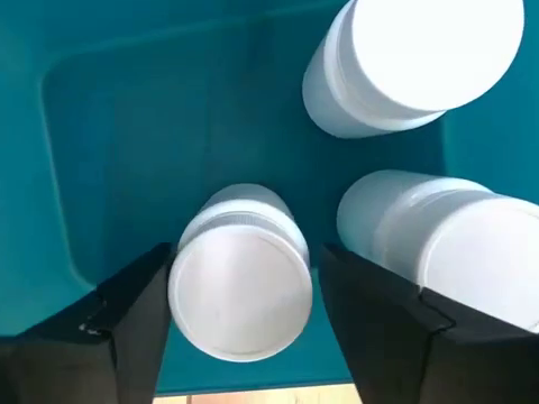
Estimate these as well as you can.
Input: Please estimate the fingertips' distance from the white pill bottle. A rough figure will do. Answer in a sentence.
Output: Distance is 1 inch.
